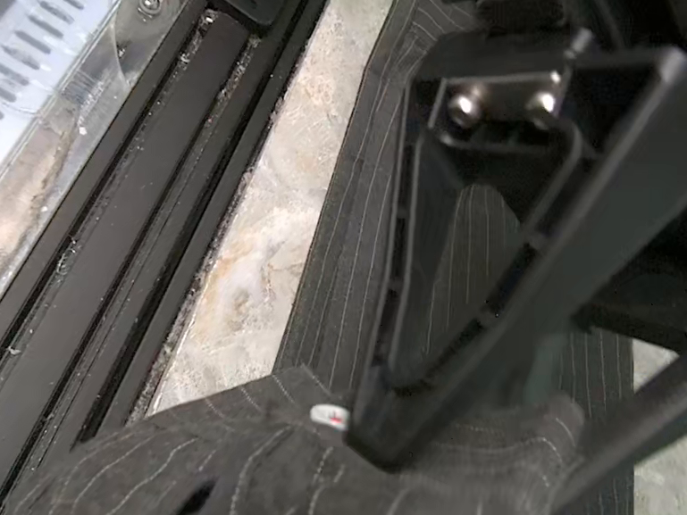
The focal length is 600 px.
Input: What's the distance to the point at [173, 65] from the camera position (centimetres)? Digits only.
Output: 35.3
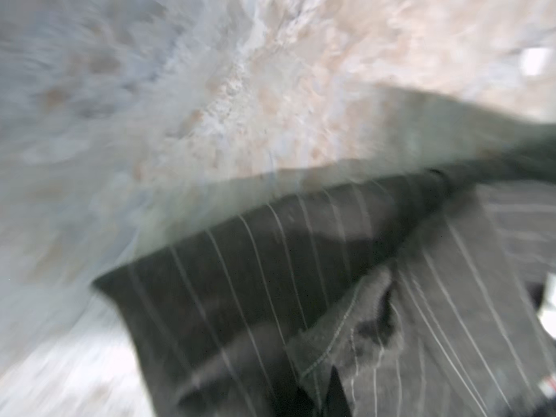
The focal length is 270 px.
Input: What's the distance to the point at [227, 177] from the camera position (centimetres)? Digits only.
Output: 11.2
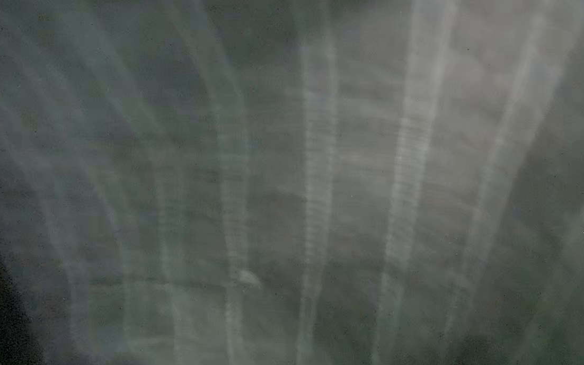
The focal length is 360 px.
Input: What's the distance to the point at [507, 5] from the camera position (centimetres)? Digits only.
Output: 4.1
